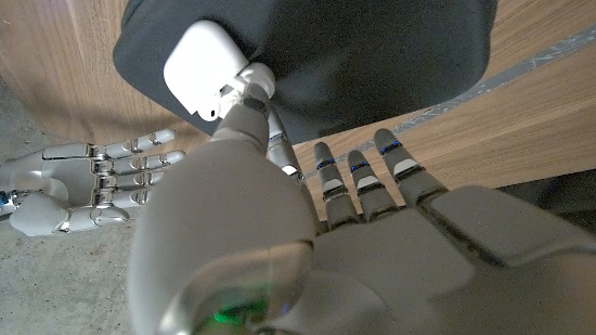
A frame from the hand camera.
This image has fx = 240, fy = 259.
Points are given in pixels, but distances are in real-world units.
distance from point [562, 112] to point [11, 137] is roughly 104.1 centimetres
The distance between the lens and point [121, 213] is 27.1 centimetres.
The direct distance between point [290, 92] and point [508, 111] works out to 26.0 centimetres.
